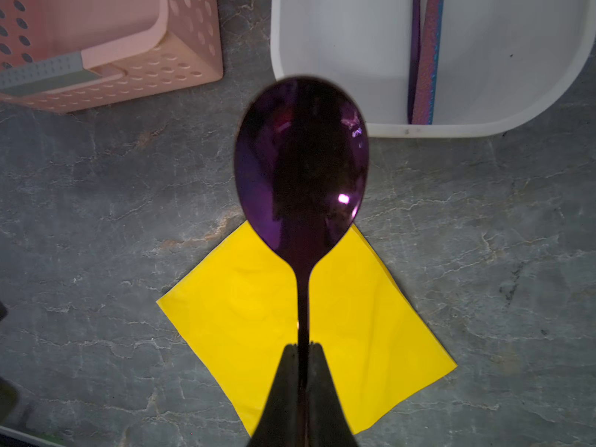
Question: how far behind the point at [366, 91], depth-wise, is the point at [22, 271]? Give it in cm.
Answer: About 10.6 centimetres.

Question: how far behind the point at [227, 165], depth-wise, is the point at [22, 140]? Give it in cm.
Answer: About 5.0 centimetres.

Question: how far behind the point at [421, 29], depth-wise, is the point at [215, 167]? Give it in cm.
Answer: About 5.3 centimetres.

